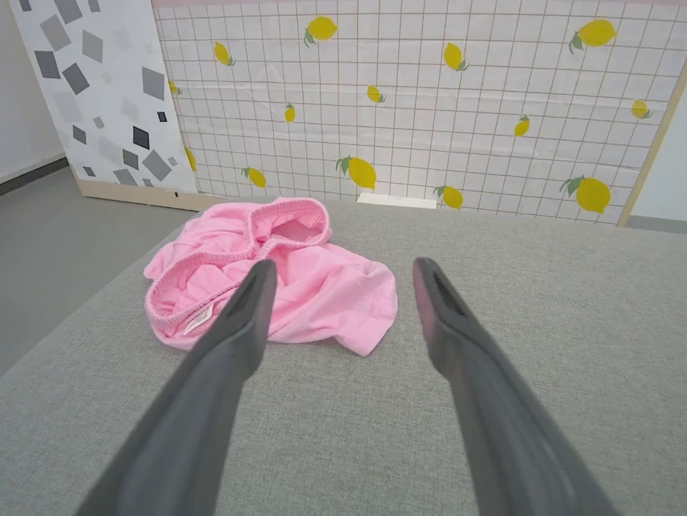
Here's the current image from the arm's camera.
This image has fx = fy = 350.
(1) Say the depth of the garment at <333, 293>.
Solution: It's about 10.8 in away.
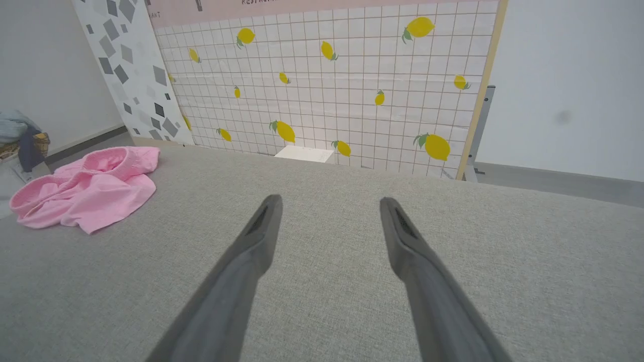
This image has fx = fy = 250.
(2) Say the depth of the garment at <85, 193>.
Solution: It's about 13.0 in away.
